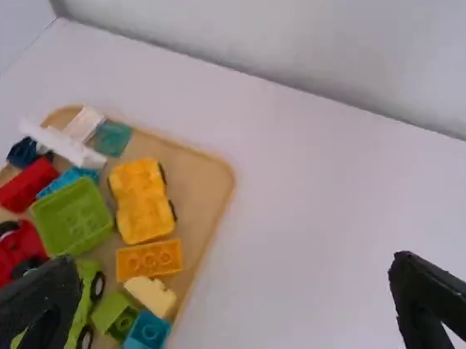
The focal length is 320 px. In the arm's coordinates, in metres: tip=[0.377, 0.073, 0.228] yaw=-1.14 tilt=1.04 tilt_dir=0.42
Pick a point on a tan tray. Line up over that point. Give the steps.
Tan tray: at (200, 179)
Going straight down, the gripper lands at: (230, 337)
Error right in the picture ≈ -0.037 m
Error up in the picture ≈ 0.168 m
Picture right, in the arm's axes = (cos(yaw), sin(yaw)) = (cos(-1.14), sin(-1.14)) = (0.418, -0.909)
Picture up, in the arm's axes = (-sin(yaw), cos(yaw)) = (0.909, 0.418)
Move = error right * picture right + error up * picture up = -0.037 * (0.418, -0.909) + 0.168 * (0.909, 0.418) = (0.137, 0.104) m
Target = tip + move = (0.377, 0.073) + (0.137, 0.104) = (0.514, 0.177) m
Distance to move = sqrt(0.137^2 + 0.104^2) = 0.172 m
Lined up before moving (within 0.02 m)? 0.172 >= 0.02, so no
